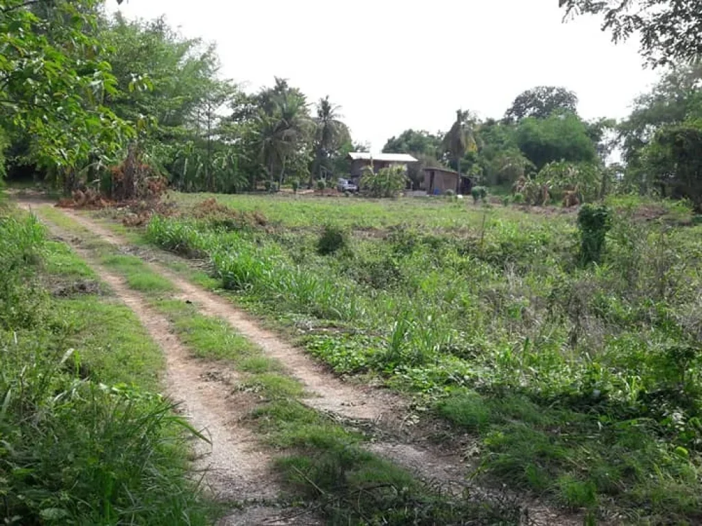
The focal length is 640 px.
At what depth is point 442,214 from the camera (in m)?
31.6

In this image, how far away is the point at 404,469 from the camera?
459 centimetres

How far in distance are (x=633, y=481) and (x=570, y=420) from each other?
110 centimetres

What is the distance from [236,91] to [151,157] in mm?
19239

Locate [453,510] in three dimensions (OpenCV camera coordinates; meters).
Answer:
(0.62, 1.50, 3.88)

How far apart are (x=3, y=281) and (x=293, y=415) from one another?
16.0 feet

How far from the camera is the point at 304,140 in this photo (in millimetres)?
53625

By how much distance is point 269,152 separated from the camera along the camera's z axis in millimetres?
51344

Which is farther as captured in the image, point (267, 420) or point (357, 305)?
point (357, 305)

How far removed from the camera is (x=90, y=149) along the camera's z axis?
623 centimetres

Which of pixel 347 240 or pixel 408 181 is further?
pixel 408 181

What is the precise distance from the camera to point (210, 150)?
153ft

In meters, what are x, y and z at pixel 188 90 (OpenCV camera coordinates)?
(-10.86, -11.55, 42.78)

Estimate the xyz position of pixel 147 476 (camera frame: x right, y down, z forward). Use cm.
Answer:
(-123, 129, 386)

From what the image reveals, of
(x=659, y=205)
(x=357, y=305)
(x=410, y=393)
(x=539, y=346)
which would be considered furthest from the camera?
(x=659, y=205)

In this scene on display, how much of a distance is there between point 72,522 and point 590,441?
12.0ft

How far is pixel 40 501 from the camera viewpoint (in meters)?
3.46

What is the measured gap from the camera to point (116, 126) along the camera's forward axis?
222 inches

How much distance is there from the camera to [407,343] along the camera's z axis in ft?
24.8

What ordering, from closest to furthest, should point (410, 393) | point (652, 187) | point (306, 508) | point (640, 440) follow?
point (306, 508)
point (640, 440)
point (410, 393)
point (652, 187)

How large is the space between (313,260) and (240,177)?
3344 centimetres

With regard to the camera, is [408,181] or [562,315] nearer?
[562,315]

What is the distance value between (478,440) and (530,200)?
4403 centimetres
